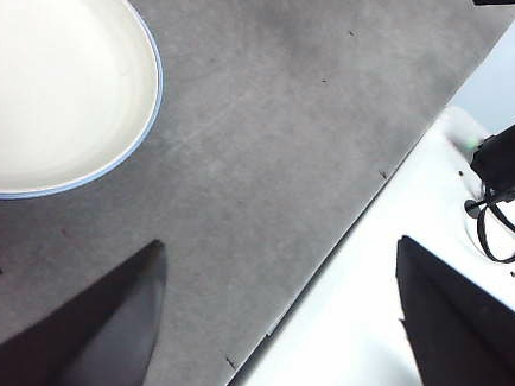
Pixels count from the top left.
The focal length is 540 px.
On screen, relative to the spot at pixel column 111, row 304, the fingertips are higher.
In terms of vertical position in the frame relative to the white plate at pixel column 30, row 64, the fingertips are further down.
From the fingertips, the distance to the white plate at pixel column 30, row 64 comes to 12 inches.
